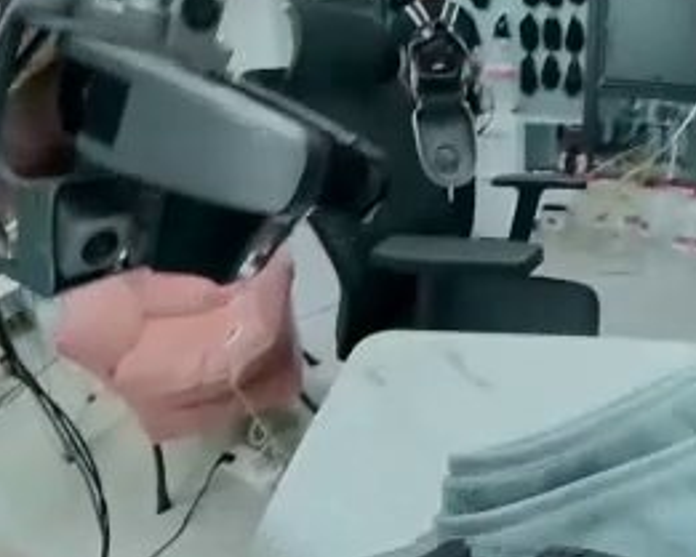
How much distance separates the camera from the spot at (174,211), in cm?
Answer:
Its depth is about 17.4 centimetres.
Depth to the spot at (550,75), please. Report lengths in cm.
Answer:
I'd say 262.2 centimetres.
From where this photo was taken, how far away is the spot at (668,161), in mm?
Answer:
Approximately 2183 millimetres.
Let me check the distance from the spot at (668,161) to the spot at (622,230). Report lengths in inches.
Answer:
Best guess: 28.4 inches.
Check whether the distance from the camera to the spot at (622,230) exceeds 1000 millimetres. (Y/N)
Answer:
Y
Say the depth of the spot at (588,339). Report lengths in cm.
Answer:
The camera is 24.1 centimetres from the spot at (588,339).
